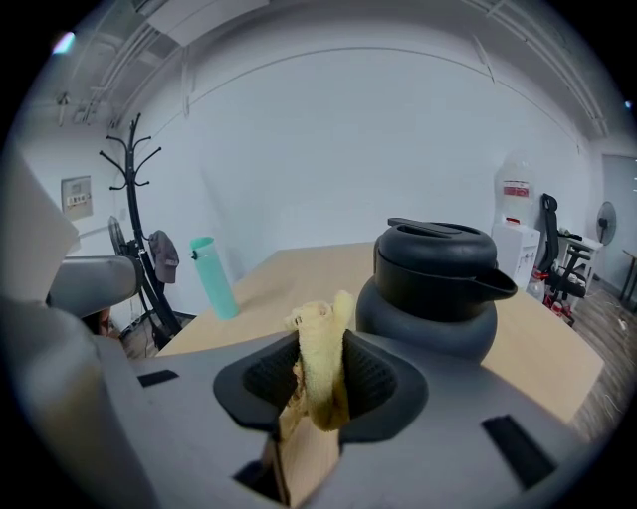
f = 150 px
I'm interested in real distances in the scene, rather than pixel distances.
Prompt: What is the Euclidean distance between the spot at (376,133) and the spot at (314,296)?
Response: 0.991 m

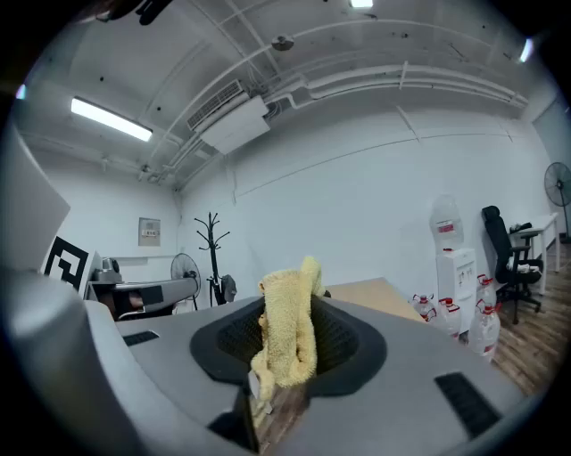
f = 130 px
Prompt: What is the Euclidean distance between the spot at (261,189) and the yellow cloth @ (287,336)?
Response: 2.017 m

